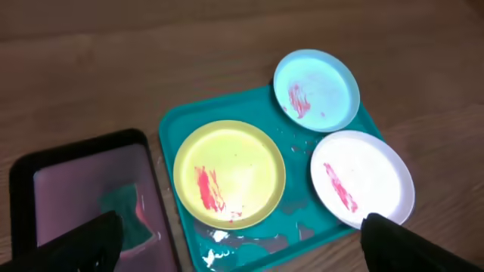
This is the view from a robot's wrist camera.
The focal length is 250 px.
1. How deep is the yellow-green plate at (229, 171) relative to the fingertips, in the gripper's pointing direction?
11.3 inches or so.
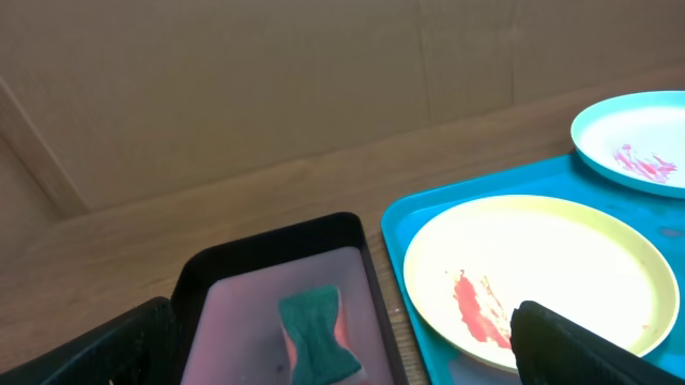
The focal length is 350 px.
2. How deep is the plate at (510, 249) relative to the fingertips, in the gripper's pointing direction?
7.5 inches or so.
